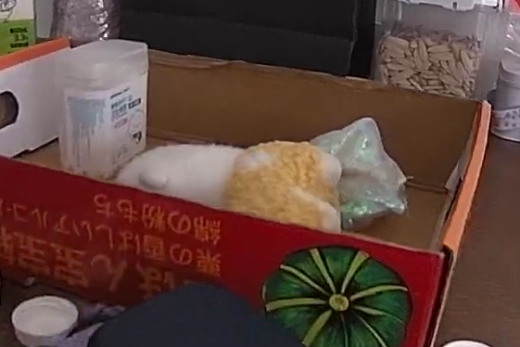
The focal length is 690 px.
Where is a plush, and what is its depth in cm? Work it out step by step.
Location: (282, 180)
Edge pixels: (232, 170), (336, 190)
Span in the image = √((336 - 232)² + (190 - 170)²) = 106 px
True span ≈ 5.5 cm
Distance = focal length · true span / span in the image = 690 · 5.5 / 106 = 35.8 cm
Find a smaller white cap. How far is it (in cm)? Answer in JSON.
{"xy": [40, 318], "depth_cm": 29.0}
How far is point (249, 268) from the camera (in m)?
0.272
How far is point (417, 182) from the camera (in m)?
0.476
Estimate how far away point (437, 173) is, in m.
0.469
